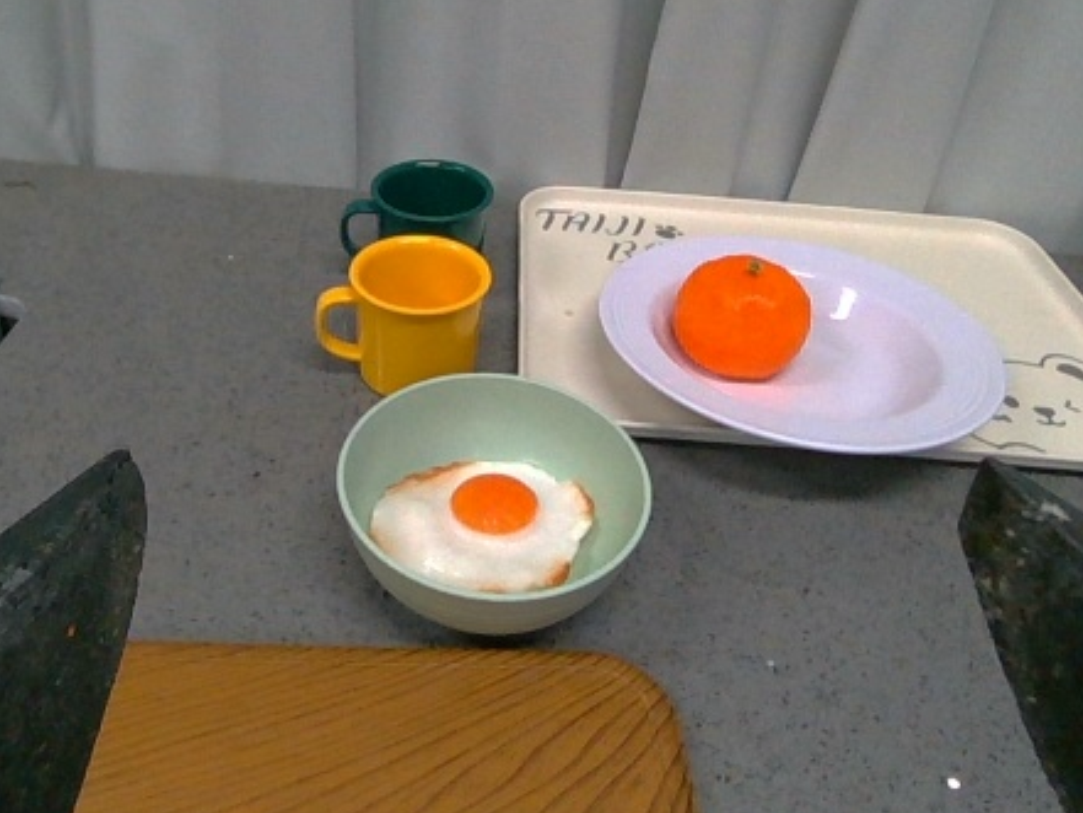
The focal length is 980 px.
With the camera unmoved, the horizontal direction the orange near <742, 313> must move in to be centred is left.
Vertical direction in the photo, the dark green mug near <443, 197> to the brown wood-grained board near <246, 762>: down.
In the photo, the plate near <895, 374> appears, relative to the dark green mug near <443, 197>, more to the right.
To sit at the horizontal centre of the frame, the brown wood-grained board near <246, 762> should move right.
